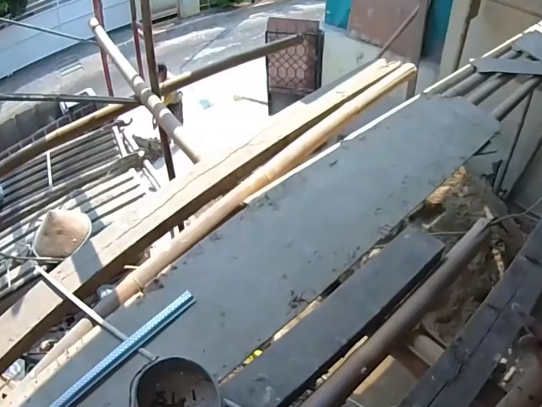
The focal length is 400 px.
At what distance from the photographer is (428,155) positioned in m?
1.221

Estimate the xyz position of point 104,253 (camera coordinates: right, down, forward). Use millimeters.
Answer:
(-494, 141, 1090)

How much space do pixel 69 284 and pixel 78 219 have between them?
1.117 meters

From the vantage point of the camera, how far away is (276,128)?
4.568 feet

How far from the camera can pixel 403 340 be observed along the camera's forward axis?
0.856m

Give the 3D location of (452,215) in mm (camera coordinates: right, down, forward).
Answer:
(1458, 105, 2997)

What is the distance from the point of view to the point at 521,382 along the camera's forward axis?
1.810 ft

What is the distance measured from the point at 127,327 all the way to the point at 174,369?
0.167 metres

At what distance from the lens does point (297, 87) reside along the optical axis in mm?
6523

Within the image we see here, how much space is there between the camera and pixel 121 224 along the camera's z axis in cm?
116.1

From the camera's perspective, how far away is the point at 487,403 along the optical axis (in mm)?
721

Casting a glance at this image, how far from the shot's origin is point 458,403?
68.2cm

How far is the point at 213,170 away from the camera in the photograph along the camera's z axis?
4.156 ft

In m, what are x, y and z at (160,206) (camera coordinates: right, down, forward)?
(-0.340, 0.010, 1.182)

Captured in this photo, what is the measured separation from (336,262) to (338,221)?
14.3 cm
